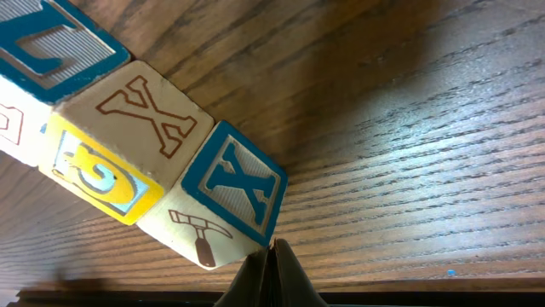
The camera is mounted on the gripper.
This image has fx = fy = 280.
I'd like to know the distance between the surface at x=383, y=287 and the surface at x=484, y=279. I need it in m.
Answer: approximately 0.040 m
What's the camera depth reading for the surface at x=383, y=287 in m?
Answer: approximately 0.127 m
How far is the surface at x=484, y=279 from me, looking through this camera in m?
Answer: approximately 0.105 m
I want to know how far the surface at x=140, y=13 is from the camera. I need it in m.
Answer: approximately 0.072 m
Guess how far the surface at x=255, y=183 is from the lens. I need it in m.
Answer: approximately 0.085 m
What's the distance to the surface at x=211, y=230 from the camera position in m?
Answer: approximately 0.076 m
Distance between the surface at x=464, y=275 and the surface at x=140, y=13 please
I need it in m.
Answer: approximately 0.143 m
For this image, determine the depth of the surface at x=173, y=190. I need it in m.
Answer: approximately 0.070 m
